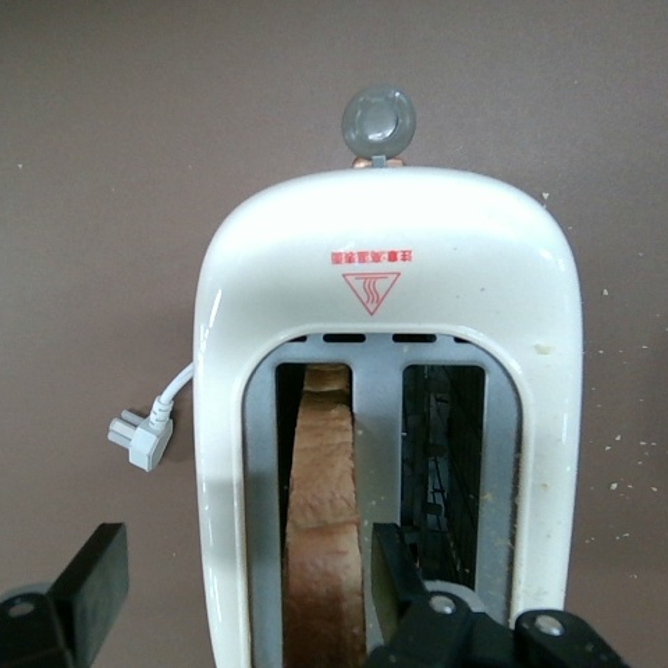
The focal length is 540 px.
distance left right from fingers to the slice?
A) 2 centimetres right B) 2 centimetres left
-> A
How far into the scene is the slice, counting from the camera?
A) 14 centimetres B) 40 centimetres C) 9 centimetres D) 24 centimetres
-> A
